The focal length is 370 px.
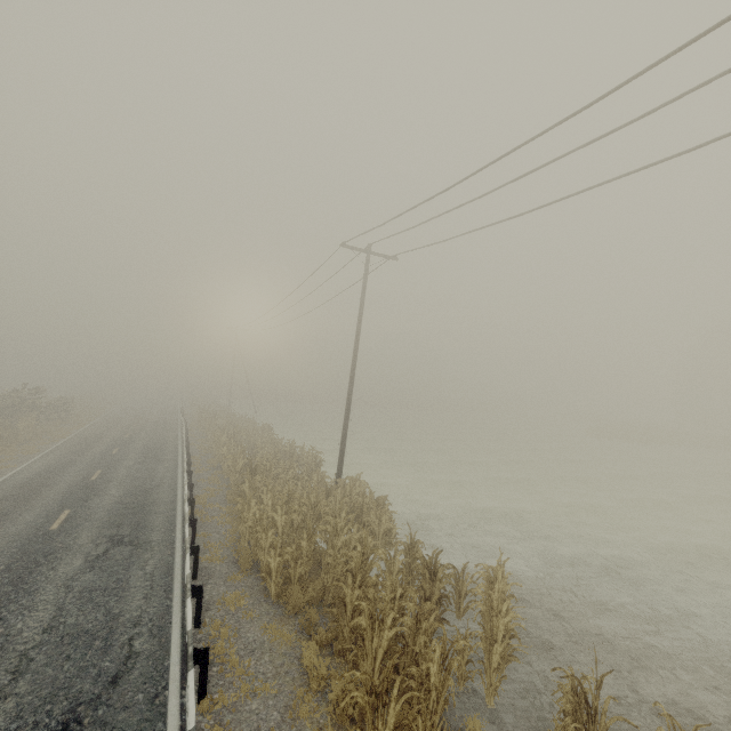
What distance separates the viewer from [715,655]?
8.62 metres

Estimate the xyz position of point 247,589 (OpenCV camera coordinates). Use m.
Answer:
(-3.09, 5.87, 9.56)

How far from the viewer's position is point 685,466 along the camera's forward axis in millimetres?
33750

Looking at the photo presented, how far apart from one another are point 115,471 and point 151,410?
2986cm

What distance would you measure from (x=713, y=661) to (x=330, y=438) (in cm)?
3230

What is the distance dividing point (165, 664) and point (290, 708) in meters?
2.54

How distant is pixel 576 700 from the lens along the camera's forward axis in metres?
5.50

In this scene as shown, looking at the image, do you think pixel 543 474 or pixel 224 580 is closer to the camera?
pixel 224 580

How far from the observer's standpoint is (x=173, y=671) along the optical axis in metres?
6.67

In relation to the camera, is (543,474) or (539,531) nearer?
(539,531)

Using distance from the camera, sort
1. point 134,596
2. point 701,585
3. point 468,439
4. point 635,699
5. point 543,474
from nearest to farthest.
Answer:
point 635,699 < point 134,596 < point 701,585 < point 543,474 < point 468,439

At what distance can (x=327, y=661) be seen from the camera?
6773 mm

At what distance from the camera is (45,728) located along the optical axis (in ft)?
17.7

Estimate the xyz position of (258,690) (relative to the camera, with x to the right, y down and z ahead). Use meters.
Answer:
(-1.91, 5.81, 6.54)

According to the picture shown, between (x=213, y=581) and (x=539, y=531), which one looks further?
(x=539, y=531)

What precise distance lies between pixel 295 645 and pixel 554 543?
1141 centimetres

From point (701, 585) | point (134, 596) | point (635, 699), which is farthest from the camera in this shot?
point (701, 585)

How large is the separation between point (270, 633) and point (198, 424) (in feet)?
110

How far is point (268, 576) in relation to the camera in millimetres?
10117

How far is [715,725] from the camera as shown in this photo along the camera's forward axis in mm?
6746
